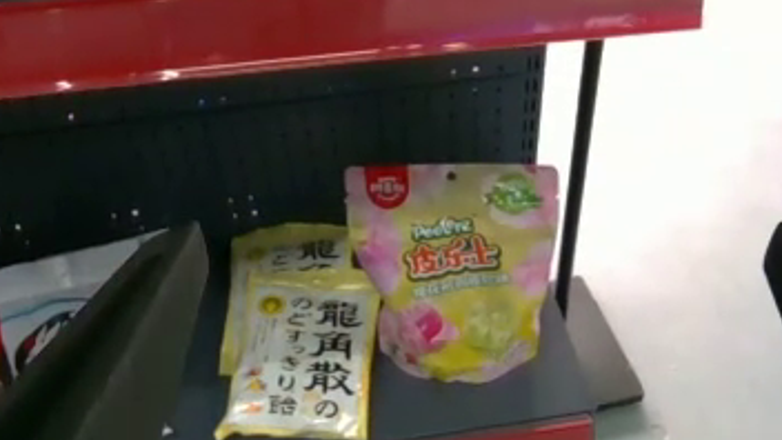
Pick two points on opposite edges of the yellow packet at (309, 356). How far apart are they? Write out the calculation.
Real span ~ 11.8 cm
Edges: (243, 351), (369, 362)
Span in the image = sqrt((369 - 243)**2 + (362 - 351)**2) = 126 px
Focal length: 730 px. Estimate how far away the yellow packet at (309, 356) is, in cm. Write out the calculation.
Depth = focal length * real span / span in the image = 730 * 11.8 / 126 = 68.4 cm
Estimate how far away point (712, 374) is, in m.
1.30
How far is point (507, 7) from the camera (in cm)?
34.7
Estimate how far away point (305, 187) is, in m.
0.80
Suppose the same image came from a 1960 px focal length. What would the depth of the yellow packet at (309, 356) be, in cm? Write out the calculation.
Depth = focal length * real span / span in the image = 1960 * 11.8 / 126 = 183.6 cm
